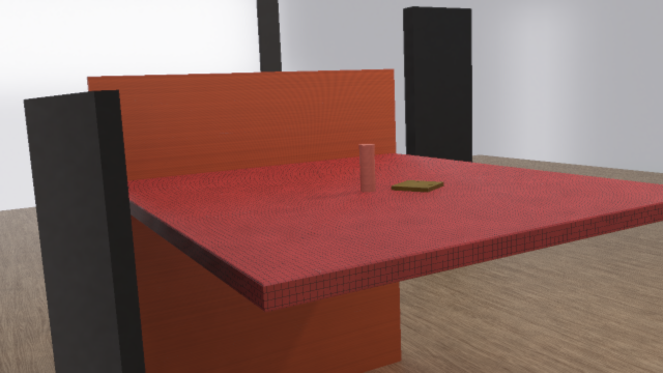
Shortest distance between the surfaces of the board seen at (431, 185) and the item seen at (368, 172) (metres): 0.029
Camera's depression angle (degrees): 9
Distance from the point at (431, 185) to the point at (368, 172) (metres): 0.118
